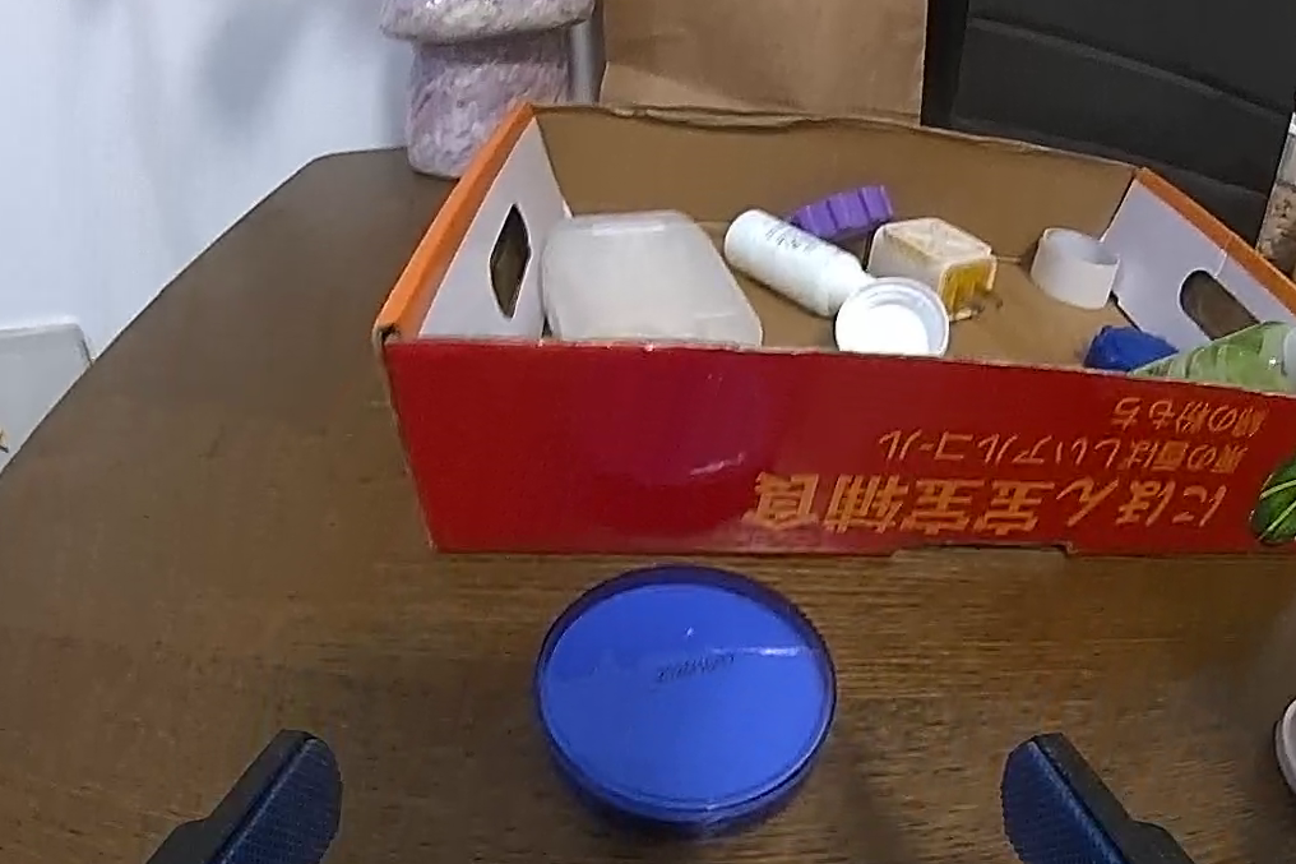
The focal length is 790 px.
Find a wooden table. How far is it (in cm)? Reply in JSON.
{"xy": [189, 489], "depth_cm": 23.0}
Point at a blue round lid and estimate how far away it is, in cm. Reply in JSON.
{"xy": [685, 706], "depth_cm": 16.3}
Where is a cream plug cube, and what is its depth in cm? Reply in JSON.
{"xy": [929, 253], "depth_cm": 30.5}
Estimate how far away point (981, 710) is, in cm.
18.1
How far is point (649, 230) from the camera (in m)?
0.28
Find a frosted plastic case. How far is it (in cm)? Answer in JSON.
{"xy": [642, 294], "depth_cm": 25.4}
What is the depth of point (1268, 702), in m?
0.18
